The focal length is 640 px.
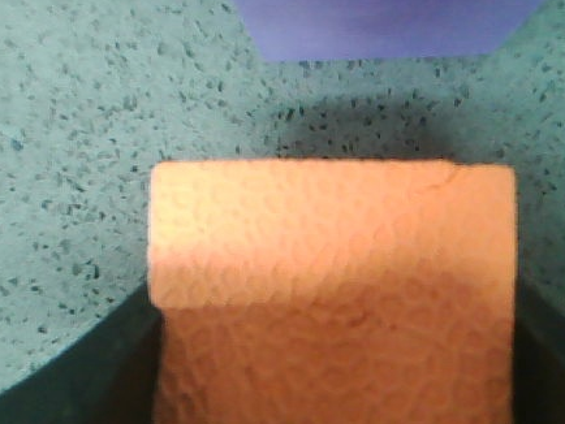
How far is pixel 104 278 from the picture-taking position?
171 mm

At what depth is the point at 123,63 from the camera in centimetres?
17.1

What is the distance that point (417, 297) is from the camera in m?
0.097

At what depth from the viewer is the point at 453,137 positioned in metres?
0.162

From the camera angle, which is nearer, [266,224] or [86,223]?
[266,224]

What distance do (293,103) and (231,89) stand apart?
1.7 centimetres

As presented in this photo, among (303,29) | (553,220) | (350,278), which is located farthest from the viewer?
(553,220)

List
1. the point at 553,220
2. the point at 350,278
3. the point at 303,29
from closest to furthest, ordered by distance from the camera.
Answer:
1. the point at 350,278
2. the point at 303,29
3. the point at 553,220

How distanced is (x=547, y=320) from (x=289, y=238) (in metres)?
0.040

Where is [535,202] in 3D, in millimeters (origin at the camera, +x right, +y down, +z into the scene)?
(65, -2, 160)

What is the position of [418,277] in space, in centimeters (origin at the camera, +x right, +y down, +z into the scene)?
(2.1, 1.0, 9.7)

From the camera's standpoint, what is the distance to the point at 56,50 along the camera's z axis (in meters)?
0.173

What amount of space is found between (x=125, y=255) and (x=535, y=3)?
116mm

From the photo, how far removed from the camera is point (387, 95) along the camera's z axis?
0.539 ft

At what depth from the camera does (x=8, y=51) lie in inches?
6.87

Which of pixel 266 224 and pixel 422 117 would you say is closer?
pixel 266 224

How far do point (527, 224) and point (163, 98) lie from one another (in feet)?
0.329

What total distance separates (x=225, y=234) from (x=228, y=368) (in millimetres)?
20

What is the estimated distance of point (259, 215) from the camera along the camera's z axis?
0.327ft

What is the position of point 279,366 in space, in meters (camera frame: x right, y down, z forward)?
(0.000, 0.023, 0.098)

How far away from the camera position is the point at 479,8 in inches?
4.83

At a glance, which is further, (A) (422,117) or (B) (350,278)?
(A) (422,117)

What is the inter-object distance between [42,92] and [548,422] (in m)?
0.145
